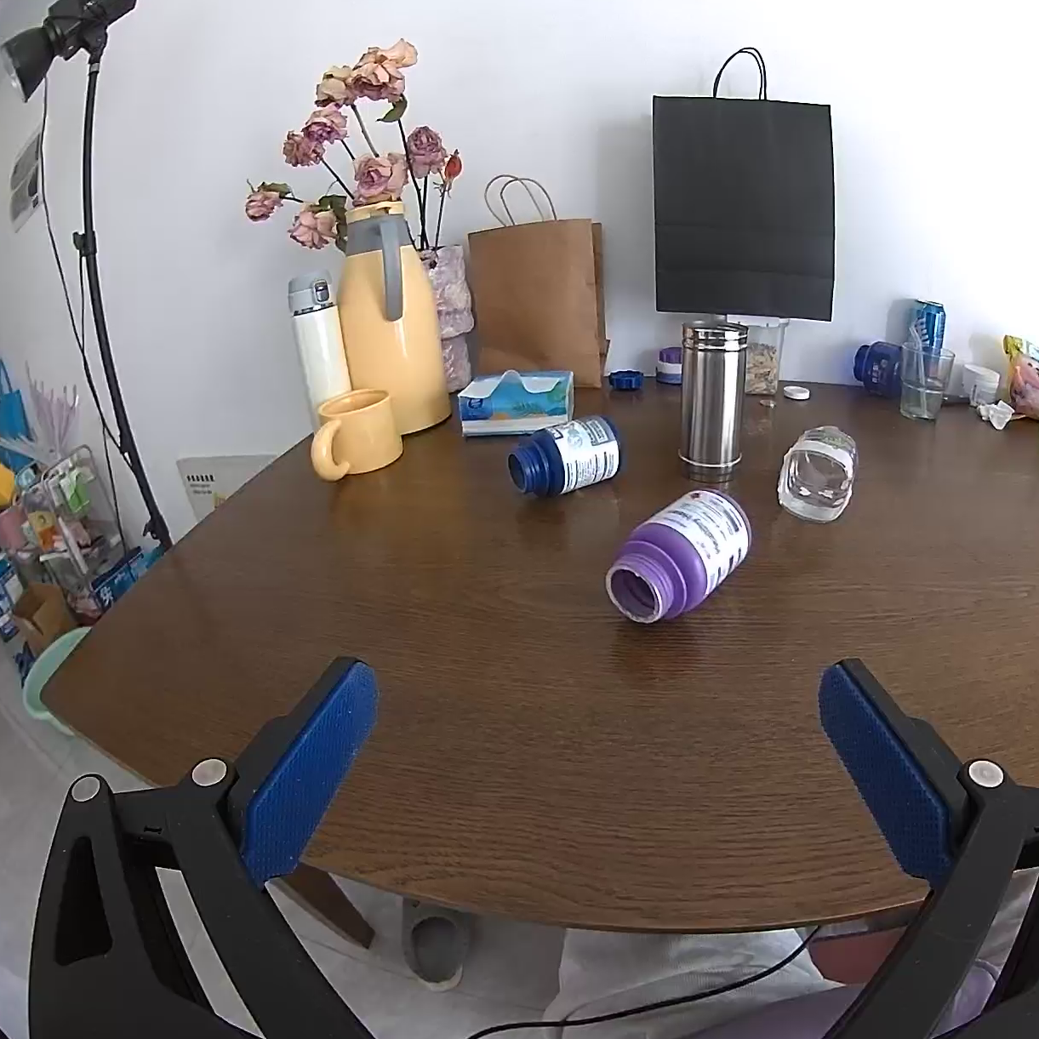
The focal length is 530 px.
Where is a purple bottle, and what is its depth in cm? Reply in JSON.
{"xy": [679, 556], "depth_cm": 31.1}
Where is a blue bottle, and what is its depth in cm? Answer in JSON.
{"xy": [567, 455], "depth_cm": 45.5}
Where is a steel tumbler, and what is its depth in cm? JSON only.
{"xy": [713, 400], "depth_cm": 47.2}
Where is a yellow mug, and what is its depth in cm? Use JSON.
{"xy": [356, 434], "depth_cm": 53.1}
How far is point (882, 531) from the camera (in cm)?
41.5
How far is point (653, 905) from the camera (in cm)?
17.6
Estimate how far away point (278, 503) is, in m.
0.507
